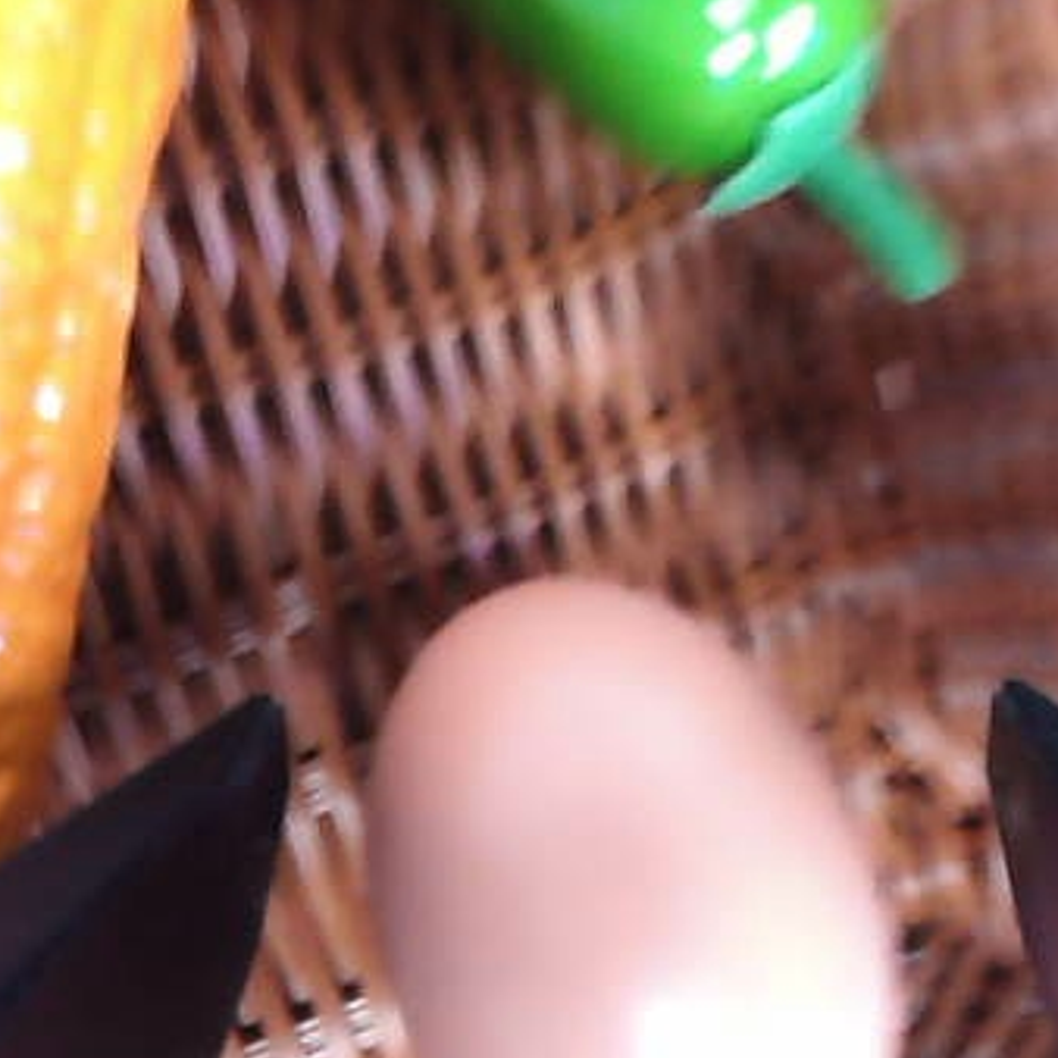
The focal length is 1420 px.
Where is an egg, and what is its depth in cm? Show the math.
Pixel: (636, 931)
Edges: (370, 857), (865, 857)
Apparent size = 865 − 370 = 495 px
Real size ≈ 4.3 cm
Depth = focal length × real size / apparent size = 1420 × 4.3 / 495 = 12.3 cm
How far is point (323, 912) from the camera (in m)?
0.147
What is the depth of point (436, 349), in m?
0.150
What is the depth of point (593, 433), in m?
0.155
